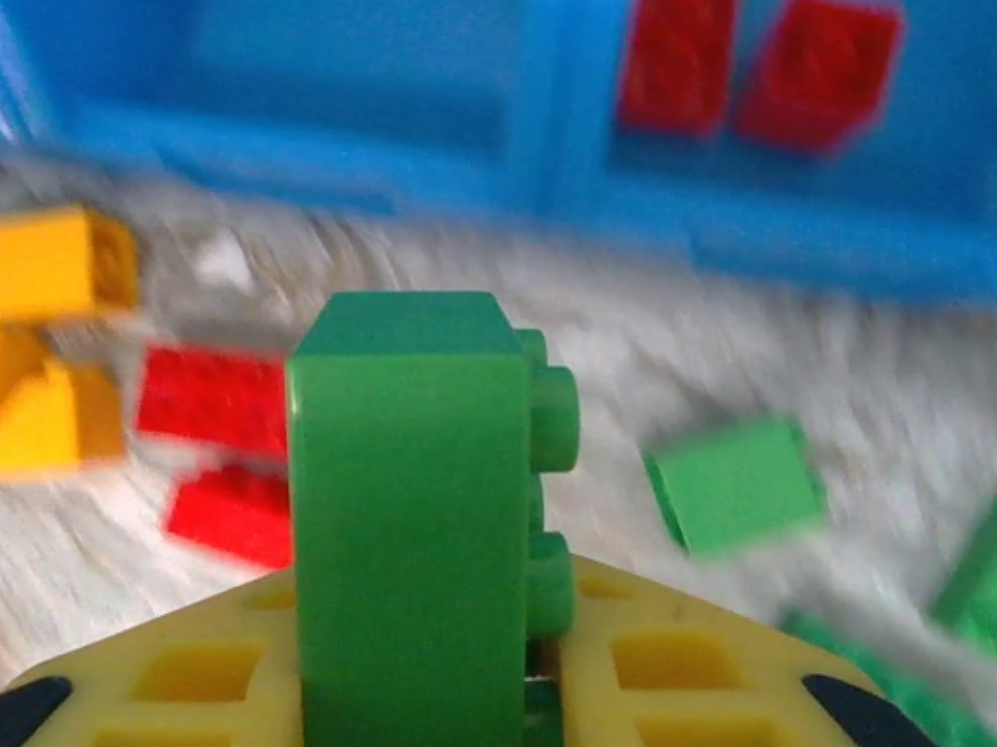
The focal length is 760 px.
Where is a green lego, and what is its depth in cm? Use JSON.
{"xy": [736, 486], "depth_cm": 21.2}
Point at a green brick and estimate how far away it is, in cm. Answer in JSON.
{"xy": [941, 718], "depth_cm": 21.0}
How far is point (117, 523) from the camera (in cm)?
26.4
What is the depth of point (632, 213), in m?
0.200
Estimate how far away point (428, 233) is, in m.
0.265
